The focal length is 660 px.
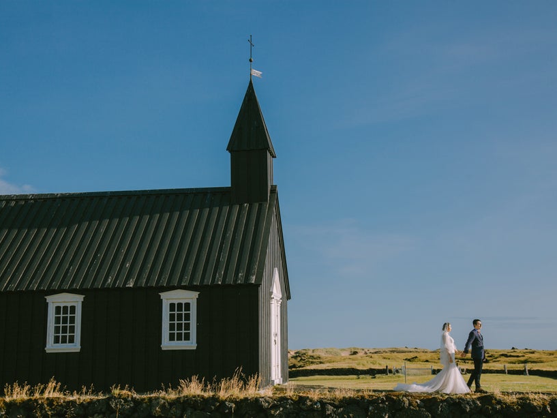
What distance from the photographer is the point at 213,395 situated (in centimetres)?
1727

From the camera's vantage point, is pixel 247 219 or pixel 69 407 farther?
pixel 247 219

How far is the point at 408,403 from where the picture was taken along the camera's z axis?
1646 centimetres

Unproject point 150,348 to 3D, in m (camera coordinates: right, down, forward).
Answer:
(-4.33, 4.70, 22.21)

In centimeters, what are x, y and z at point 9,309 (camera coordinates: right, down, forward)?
(-956, 357, 2338)

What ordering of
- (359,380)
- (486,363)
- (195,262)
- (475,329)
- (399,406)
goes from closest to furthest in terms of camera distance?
(399,406)
(475,329)
(195,262)
(359,380)
(486,363)

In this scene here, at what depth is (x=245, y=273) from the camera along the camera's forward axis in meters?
22.0

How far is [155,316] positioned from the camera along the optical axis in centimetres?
2238

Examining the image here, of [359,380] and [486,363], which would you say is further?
[486,363]

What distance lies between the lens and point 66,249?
80.4 feet

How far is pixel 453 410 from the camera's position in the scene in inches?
640

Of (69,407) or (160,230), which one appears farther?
(160,230)

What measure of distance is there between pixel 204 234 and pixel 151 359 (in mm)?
4828

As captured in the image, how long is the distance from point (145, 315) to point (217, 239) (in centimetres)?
370

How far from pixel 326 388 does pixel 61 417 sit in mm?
7936

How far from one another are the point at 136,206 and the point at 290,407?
12100 mm

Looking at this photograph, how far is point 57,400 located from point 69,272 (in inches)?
257

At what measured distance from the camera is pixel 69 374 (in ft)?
73.9

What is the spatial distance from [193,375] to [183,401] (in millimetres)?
4322

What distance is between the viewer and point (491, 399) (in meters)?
16.2

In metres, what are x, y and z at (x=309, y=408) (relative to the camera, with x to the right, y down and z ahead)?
(0.80, 5.09, 16.77)

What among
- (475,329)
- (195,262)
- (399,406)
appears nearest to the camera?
(399,406)

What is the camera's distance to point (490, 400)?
16.2 meters
